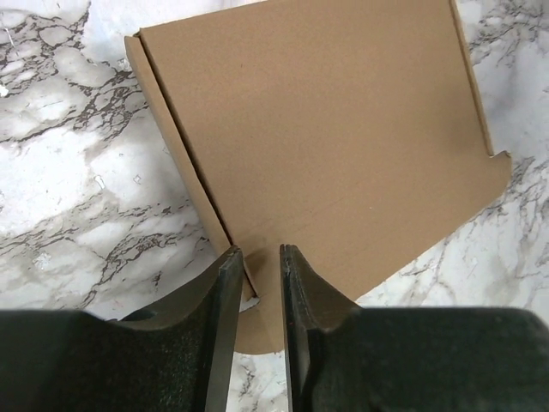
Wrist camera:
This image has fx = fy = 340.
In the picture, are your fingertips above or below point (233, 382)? above
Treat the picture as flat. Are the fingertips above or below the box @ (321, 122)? below
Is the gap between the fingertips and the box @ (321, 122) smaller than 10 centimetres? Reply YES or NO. YES
